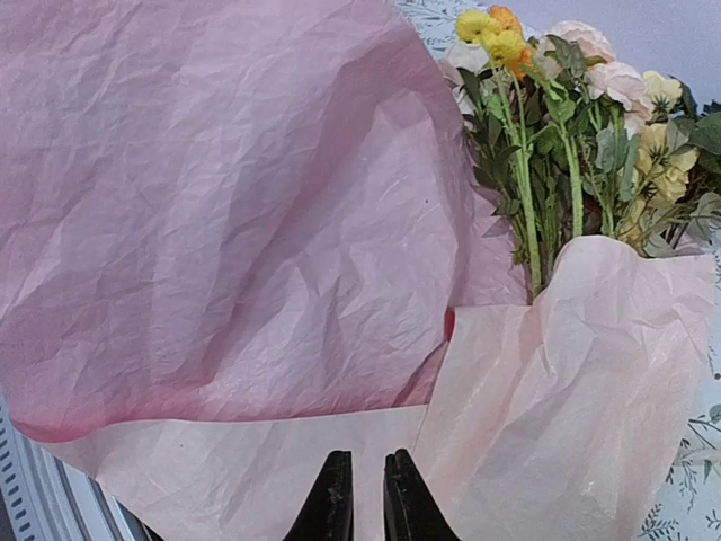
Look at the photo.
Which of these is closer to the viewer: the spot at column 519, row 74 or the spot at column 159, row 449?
The spot at column 159, row 449.
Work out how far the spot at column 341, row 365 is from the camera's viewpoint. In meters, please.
0.206 m.
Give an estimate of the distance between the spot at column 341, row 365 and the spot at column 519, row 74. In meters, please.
0.361 m.
